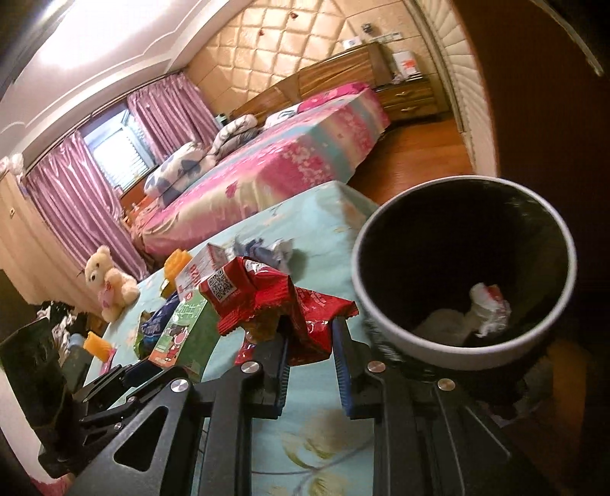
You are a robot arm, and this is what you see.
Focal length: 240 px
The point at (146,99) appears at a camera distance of 1.9 meters.
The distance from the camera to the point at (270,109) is 2.3 meters.
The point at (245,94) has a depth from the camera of 2.3 meters.
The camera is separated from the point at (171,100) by 2.1 meters.
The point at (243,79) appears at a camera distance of 2.1 meters.
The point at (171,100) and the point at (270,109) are 1.4 meters apart.
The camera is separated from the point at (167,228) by 1.2 meters.
